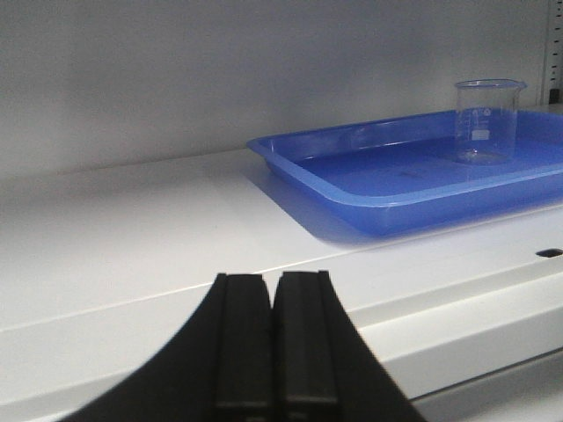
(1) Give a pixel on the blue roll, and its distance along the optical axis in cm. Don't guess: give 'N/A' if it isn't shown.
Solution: N/A
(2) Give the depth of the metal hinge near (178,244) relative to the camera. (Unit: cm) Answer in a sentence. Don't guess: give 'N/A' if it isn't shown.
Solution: N/A
(3) Compared with point (191,16), is the tray near (351,180) closer to the camera? (yes/no)
Don't guess: give 'N/A' if it isn't shown.
Solution: yes
